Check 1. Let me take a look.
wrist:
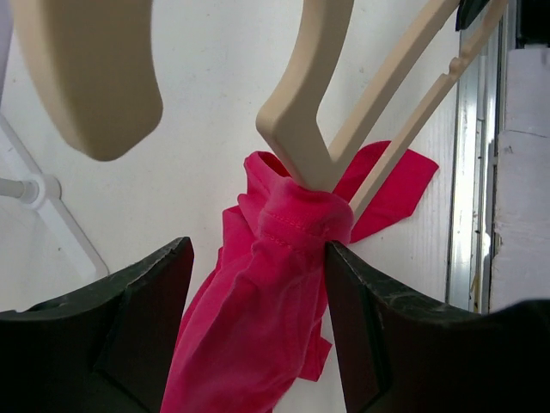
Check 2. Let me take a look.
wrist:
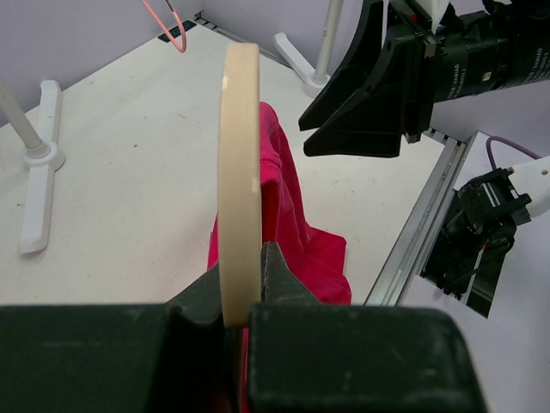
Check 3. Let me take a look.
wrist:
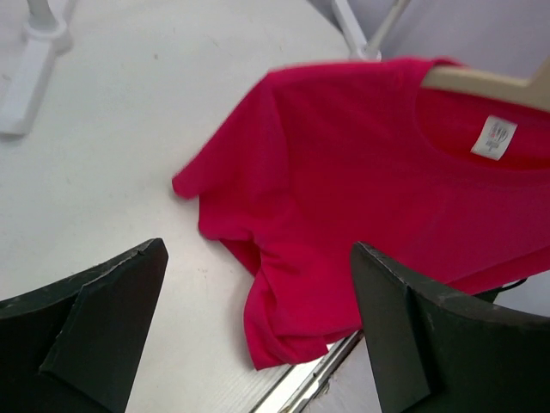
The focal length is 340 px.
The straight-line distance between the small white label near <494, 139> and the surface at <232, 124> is 24.0cm.
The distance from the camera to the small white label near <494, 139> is 29.3cm.
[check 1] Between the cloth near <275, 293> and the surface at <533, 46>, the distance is 41.3cm.
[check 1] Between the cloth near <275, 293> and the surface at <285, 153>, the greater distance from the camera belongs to the cloth near <275, 293>.
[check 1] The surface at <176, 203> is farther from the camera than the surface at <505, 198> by 10.8cm.
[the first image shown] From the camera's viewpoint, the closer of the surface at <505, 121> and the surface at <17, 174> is the surface at <505, 121>.
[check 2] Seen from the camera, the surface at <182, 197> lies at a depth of 57.4cm.
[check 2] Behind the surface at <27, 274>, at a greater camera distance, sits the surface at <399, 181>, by 16.0cm.
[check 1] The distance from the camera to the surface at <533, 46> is 35.9cm.
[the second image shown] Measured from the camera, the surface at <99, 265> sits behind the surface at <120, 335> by 46.3cm.
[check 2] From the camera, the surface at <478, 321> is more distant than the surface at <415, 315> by 47.4cm.
